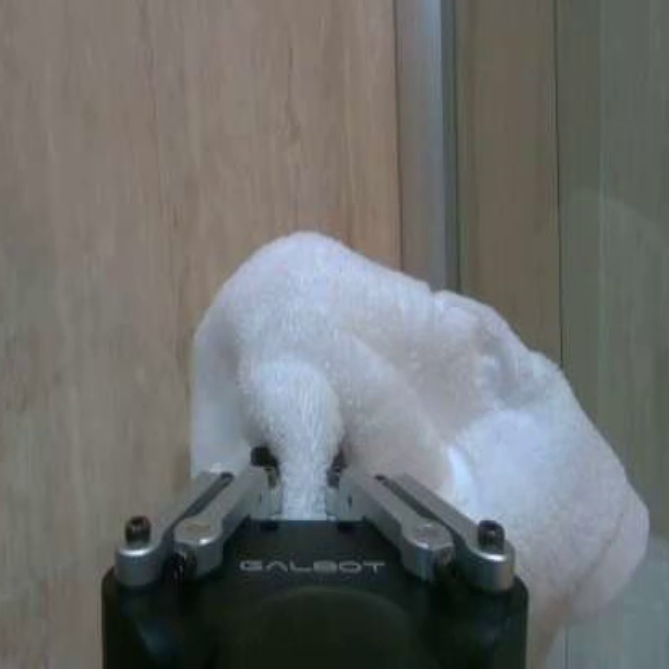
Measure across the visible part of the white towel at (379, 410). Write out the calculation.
Actual size ≈ 19.4 cm
Edge pixels: (207, 311), (638, 560)
Size in pixels = √((638 - 207)² + (560 - 311)²) = 498 px
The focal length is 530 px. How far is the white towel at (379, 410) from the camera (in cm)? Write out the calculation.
Depth = focal length × actual size / size in pixels = 530 × 19.4 / 498 = 20.6 cm
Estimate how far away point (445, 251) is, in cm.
45.7
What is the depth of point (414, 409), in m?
0.21
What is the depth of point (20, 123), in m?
0.23
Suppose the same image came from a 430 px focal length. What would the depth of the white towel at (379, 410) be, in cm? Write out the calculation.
Depth = focal length × actual size / size in pixels = 430 × 19.4 / 498 = 16.8 cm
